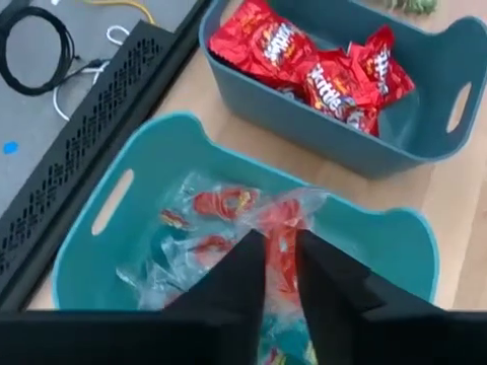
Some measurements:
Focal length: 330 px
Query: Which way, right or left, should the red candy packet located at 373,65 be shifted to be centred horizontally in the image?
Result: left
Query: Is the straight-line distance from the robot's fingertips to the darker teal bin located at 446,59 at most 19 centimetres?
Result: no
